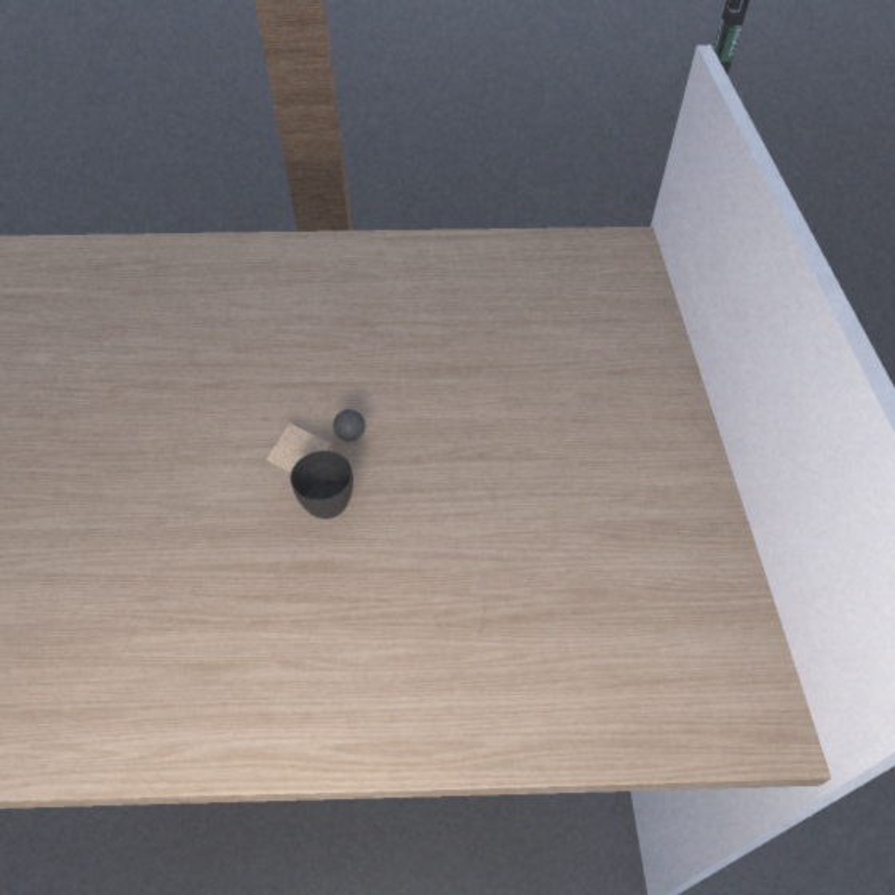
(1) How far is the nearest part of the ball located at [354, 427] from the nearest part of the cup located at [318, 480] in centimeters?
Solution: 5.2 cm
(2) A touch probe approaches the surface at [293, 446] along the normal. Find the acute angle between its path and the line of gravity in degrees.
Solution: 19°
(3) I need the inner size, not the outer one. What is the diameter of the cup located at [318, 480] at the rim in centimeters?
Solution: 7.1 cm
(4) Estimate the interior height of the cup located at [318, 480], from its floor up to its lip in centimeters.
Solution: 5.0 cm
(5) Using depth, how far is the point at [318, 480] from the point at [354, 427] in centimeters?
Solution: 8.2 cm
